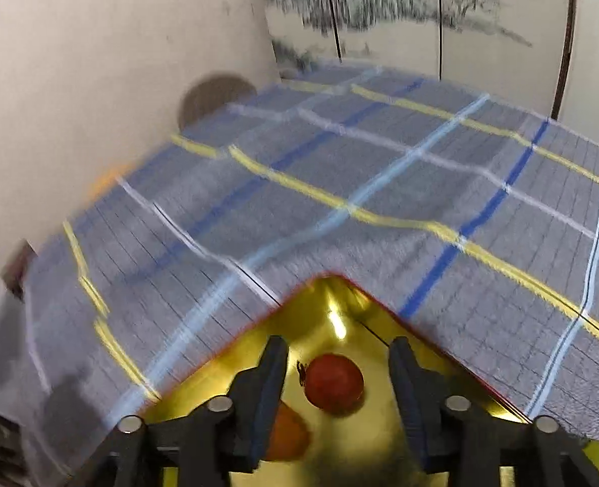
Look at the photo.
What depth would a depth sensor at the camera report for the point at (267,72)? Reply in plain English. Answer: Close to 63.2 inches.
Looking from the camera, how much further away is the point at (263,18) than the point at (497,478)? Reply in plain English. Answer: It's 53.6 inches farther away.
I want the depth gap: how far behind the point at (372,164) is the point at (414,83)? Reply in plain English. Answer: It's 5.2 inches deeper.
